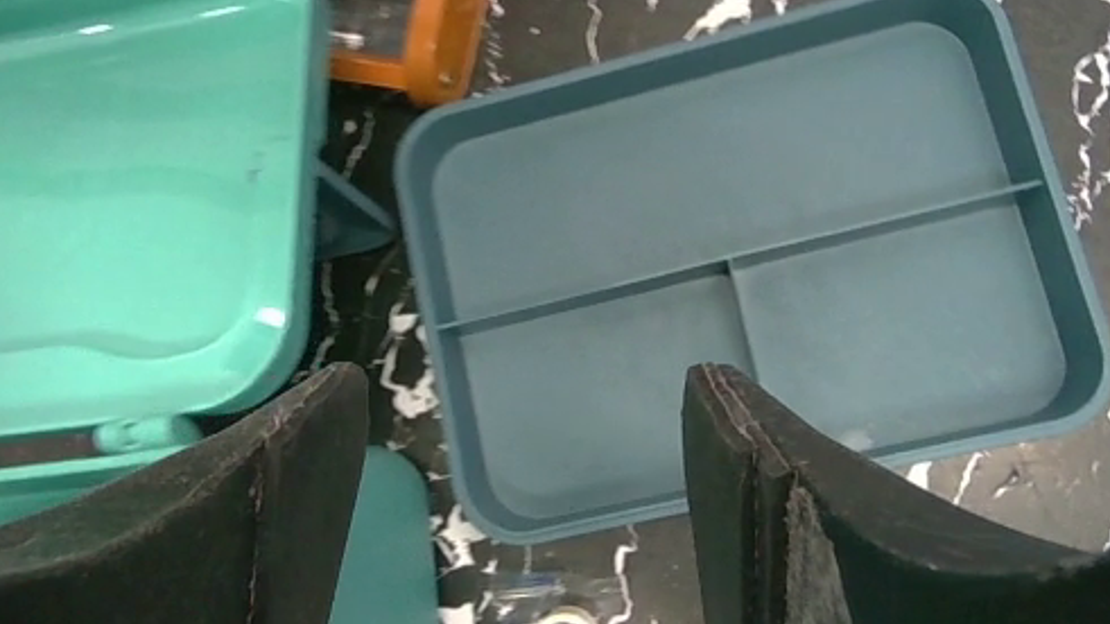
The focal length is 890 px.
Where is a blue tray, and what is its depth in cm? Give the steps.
Pixel: (808, 197)
Edges: (428, 323), (1060, 190)
Size in the image = √((1060 - 428)² + (323 - 190)²) = 646 px
Physical size ≈ 21.4 cm
Distance = focal length · physical size / size in the image = 890 · 21.4 / 646 = 29.5 cm
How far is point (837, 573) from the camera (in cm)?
6.9
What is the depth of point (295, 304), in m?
0.238
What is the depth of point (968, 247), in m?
0.309
